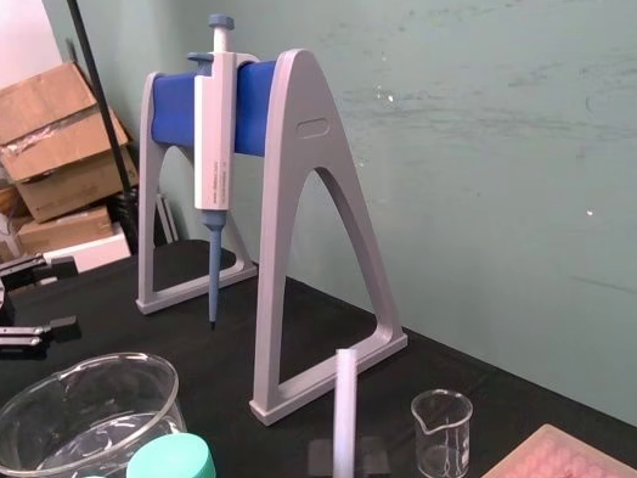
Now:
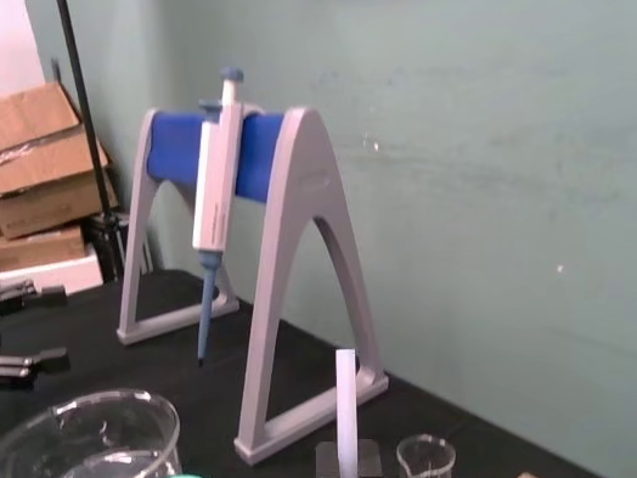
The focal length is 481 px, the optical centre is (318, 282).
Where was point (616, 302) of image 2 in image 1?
out of view
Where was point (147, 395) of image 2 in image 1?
[144, 356]
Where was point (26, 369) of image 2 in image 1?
[37, 338]
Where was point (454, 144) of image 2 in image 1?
[471, 88]
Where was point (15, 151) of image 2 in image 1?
[37, 134]
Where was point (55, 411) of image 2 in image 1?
[59, 376]
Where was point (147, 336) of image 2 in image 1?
[166, 305]
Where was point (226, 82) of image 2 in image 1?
[216, 30]
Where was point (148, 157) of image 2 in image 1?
[152, 122]
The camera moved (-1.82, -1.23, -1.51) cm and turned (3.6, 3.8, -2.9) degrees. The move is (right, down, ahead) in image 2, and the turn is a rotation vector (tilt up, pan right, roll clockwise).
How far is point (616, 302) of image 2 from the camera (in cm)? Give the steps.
In image 1: out of view, so can't triangulate
Depth ≈ 55.9 cm
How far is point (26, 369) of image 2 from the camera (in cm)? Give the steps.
In image 1: (37, 338)
Lens distortion: small
With the camera's turn undone = (37, 338) rotated by (-3.6, -3.8, 2.9) degrees = (-14, 356)
Shift in x = -14 - 26 = -40 px
Pixels from centre = -14 - 318 = -332 px
Depth = (focal length * move right - pixels from centre * move ahead) / shift = (481 * (-1.82) - (-332) * (-1.51)) / (-40) = (-875.42 - 501.32) / (-40) = -1376.74 / (-40) = 34.4 cm
